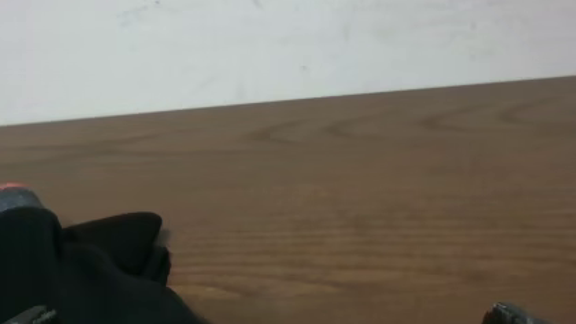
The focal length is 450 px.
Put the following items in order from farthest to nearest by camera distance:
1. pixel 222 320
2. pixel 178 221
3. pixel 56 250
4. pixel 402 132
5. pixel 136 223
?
pixel 402 132 > pixel 178 221 > pixel 136 223 > pixel 222 320 > pixel 56 250

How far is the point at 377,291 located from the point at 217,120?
13.43 inches

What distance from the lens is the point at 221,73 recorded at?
23.43 inches

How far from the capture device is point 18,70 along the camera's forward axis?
58.9 cm

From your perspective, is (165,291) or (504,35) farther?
(504,35)

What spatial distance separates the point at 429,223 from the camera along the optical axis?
1.226 ft

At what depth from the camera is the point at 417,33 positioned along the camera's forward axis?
57.3 centimetres

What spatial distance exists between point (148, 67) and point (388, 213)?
38.0 cm

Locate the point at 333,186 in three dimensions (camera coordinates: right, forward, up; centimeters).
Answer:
(4.4, 43.1, -2.3)

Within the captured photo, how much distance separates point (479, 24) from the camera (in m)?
0.57

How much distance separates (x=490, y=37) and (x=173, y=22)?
1.322 ft

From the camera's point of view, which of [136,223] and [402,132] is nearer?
[136,223]

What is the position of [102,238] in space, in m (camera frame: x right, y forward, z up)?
(-0.139, 0.327, -0.057)

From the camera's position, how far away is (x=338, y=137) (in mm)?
512

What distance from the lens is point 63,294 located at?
21.3 cm

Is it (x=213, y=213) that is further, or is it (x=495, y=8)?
(x=495, y=8)

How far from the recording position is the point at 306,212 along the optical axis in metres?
0.40

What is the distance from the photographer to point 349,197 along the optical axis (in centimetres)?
41.3

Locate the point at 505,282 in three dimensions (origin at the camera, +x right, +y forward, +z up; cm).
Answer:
(15.1, 31.2, -8.4)

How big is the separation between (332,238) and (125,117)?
0.38m

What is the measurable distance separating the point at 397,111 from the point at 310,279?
299 millimetres

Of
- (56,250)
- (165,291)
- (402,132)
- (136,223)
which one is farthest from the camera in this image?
(402,132)

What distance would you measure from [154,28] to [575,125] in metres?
0.51
